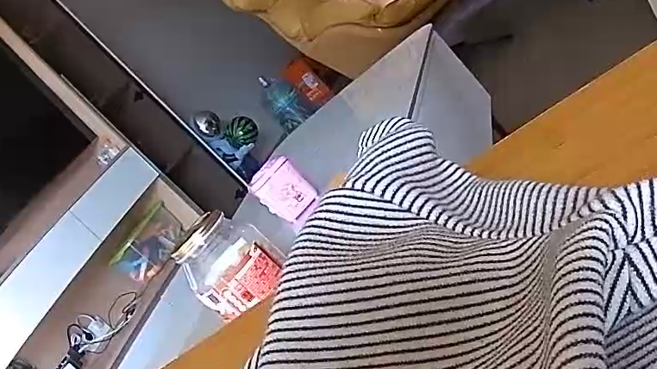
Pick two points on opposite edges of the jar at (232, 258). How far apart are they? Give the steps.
Real size ≈ 11.3 cm
Edge pixels: (194, 292), (261, 235)
Size in the image = √((261 - 194)² + (292 - 235)²) = 88 px
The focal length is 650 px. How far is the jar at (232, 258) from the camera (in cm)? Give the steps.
Depth = focal length · real size / size in the image = 650 · 11.3 / 88 = 83.5 cm
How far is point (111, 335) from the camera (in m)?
2.556
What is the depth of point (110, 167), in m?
2.724
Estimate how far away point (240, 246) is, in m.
0.802
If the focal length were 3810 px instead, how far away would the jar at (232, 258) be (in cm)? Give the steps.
Depth = focal length · real size / size in the image = 3810 · 11.3 / 88 = 489.2 cm
